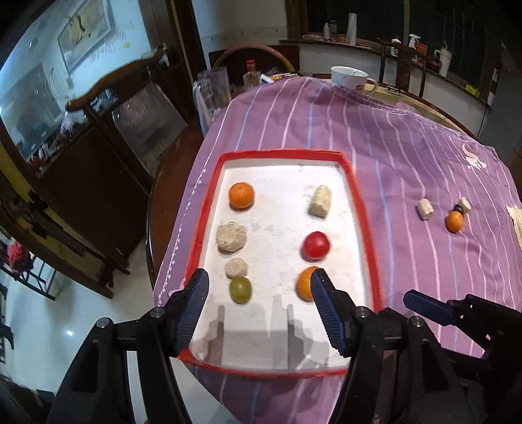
Prompt: I'm curious how wide the red tomato is. (Unit: centimetres)
Response: 3.1

Prompt: From this photo, how wide is the orange at (241,192)? (Unit: centimetres)
Response: 3.3

Prompt: Farther one, the orange at (241,192) or the red-rimmed white tray?
Response: orange

